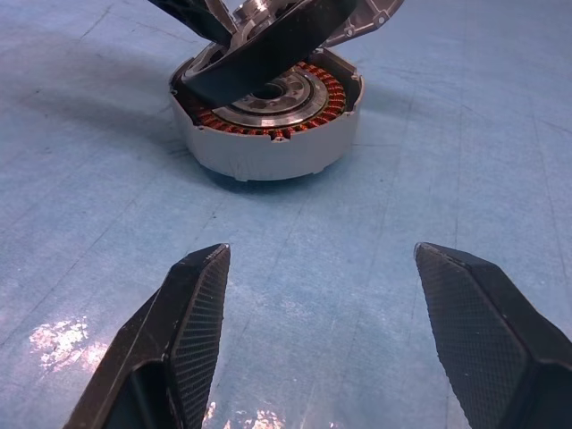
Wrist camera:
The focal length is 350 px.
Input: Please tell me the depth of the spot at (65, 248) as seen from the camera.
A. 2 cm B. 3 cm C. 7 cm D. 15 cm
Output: D
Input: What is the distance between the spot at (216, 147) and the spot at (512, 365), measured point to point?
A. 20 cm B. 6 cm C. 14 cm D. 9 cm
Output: C
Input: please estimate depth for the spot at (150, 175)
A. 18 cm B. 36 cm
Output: A
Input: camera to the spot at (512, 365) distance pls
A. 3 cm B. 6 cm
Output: B
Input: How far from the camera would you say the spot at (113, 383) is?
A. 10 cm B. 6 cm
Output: B
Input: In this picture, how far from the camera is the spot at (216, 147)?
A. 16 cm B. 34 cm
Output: A
